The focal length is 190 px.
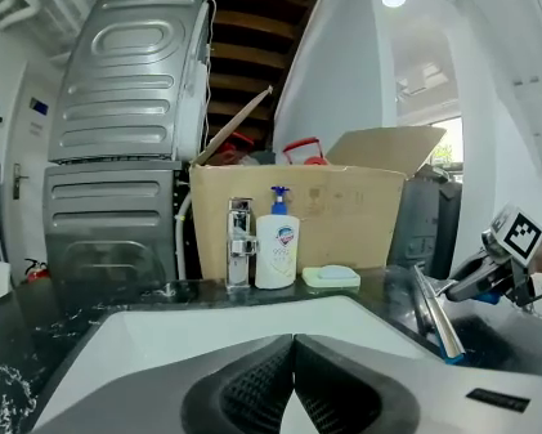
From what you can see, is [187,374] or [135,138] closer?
[187,374]

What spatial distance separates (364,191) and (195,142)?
0.629 metres

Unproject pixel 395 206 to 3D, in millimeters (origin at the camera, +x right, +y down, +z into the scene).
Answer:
(355, -37, 494)

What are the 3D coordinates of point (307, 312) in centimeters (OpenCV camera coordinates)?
(6.2, 16.9, 31.5)

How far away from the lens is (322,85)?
1.328m

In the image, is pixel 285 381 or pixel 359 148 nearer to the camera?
pixel 285 381

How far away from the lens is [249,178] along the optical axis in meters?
0.400

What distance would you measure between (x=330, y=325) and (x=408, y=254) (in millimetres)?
1030

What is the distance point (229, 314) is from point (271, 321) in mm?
72

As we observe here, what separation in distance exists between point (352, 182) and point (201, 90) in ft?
2.539

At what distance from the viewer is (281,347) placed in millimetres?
82

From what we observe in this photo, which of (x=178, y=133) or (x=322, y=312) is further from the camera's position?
(x=178, y=133)

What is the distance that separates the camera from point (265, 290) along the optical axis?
1.230 feet

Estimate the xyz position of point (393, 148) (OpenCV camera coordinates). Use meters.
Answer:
(0.441, -0.264, 0.626)

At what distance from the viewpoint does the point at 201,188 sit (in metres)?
0.407

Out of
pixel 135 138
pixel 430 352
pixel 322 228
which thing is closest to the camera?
pixel 430 352

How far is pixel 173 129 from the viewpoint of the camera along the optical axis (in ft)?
2.045

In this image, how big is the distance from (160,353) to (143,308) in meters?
0.110

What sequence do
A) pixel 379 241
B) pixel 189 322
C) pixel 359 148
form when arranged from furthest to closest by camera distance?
pixel 359 148 > pixel 379 241 > pixel 189 322

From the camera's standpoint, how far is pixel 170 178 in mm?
634

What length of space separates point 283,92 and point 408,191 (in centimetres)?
160.6

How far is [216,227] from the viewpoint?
1.371 ft

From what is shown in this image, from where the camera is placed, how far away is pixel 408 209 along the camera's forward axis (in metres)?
0.989
